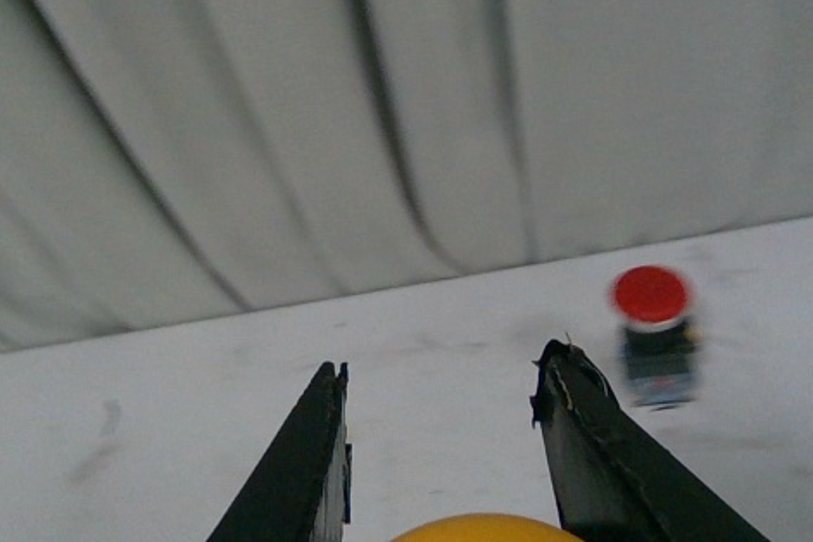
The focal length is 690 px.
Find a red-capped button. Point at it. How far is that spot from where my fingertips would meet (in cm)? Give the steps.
Where the fingertips would meet: at (414, 373), depth ≈ 10.0 cm
Red-capped button: at (648, 292), depth ≈ 34.5 cm
Forward = object depth - fingertip depth = 34.5 - 10.0 = 24.5 cm
Right of the fingertips ≈ 13.7 cm
Down from the fingertips ≈ 1.4 cm
Straight-line distance = √(forward² + right² + down²) = √(24.5² + 13.7² + 1.4²) = 28.1 cm
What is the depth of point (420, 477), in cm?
39.2
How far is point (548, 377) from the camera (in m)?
0.094
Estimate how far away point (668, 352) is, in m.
0.355
